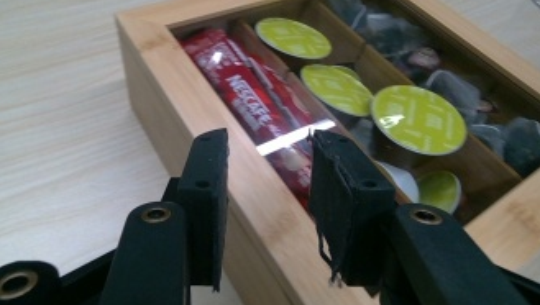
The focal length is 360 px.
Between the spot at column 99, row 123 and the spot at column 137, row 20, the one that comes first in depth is the spot at column 137, row 20.
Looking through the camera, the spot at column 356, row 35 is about 25.8 cm away.
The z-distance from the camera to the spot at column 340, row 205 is 8.4 cm.
